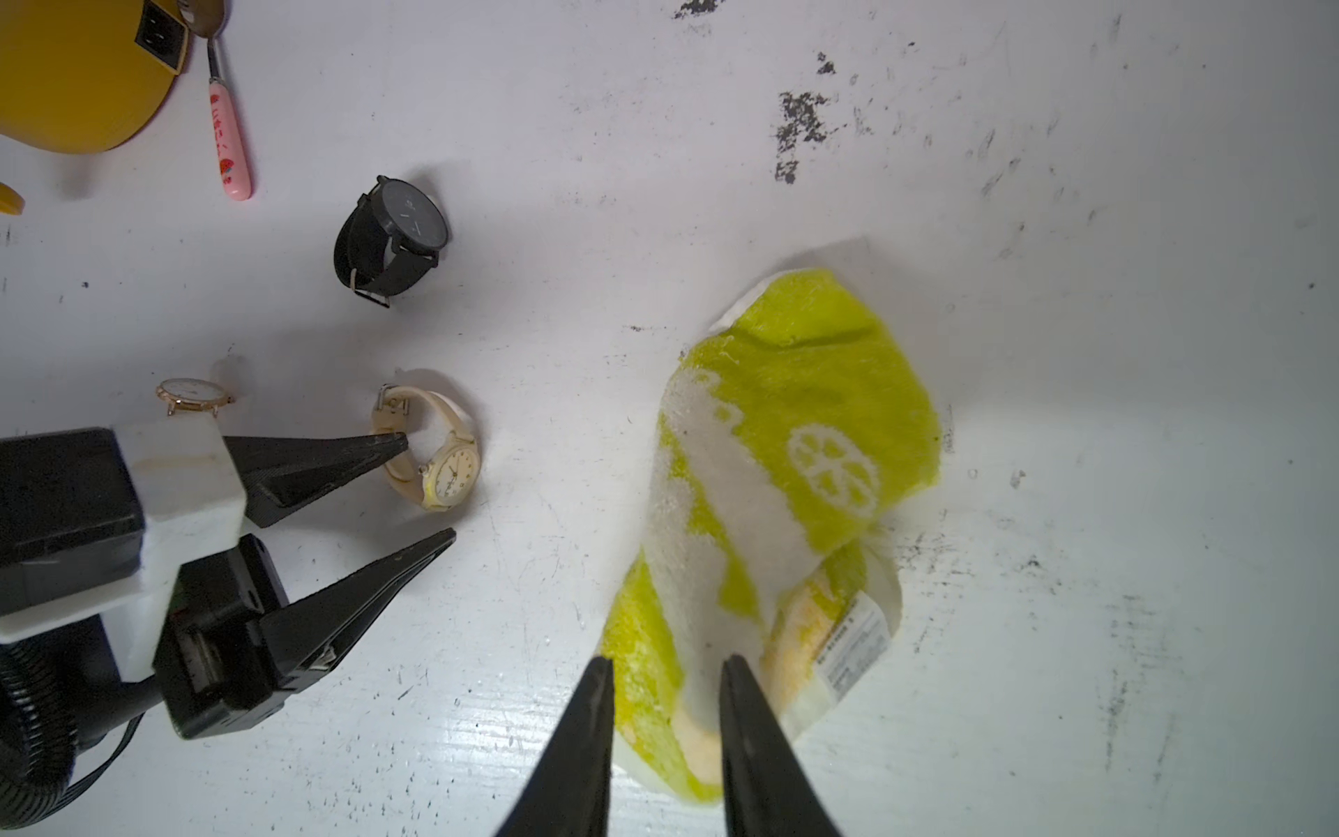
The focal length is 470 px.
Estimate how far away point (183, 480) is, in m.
0.142
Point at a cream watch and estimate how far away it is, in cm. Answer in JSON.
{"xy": [439, 483], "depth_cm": 24.0}
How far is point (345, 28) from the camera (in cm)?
31.4
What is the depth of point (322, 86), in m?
0.313
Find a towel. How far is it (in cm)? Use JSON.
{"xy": [797, 478], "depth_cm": 15.4}
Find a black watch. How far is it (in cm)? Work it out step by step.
Pixel: (383, 222)
Opposite edges: (360, 295), (421, 191)
Size in pixels = √((421 − 360)² + (295 − 191)²) = 121 px
Real size ≈ 6.5 cm
Depth = focal length × real size / size in pixels = 470 × 6.5 / 121 = 25.2 cm
